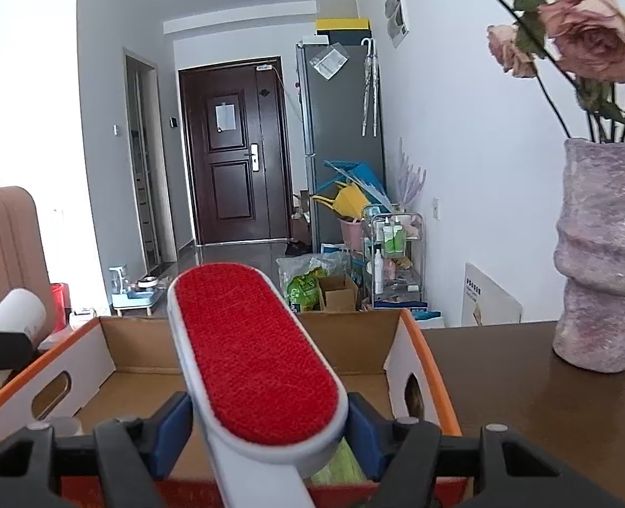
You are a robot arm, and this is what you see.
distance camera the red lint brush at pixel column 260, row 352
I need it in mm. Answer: About 139 mm
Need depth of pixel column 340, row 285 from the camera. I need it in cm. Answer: About 236.2 cm
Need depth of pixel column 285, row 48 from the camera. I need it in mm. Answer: About 4206 mm
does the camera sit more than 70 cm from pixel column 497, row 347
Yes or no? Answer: No
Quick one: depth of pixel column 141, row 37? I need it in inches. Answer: About 130.3 in
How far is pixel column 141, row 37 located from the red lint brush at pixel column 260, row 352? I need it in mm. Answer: About 4140 mm
